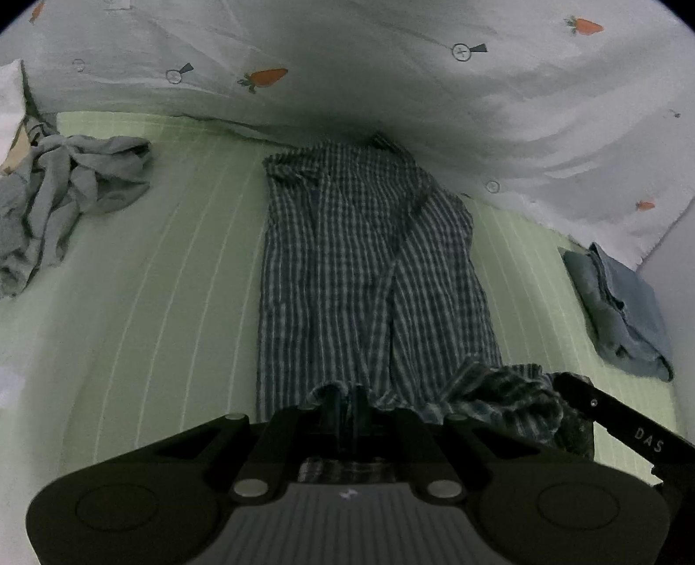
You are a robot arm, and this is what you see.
What's the z-distance of point (300, 47) from the camera? Answer in centimeters. Just the number. 33.4
Along the optical axis, what's the offset from the green gridded mat at (142, 330) to the dark blue-and-white checked shirt at (366, 277)? Answer in centimeters. Just the number. 6.5
If you measured straight from the green gridded mat at (142, 330) to the dark blue-and-white checked shirt at (366, 277) with a ruler, what would you get? Answer in centimeters. Just the number. 22.1
Which is further into the scene, point (147, 401) or point (550, 128)? point (550, 128)
Depth-wise, how much farther is point (109, 375) than point (119, 498)? Answer in centimeters. Just the number. 18.0
Could you estimate how far point (197, 213) is from the camera? Answer in centimeters. Just the number. 36.0
Estimate depth: point (251, 387). Answer in centimeters. Just the number. 25.6
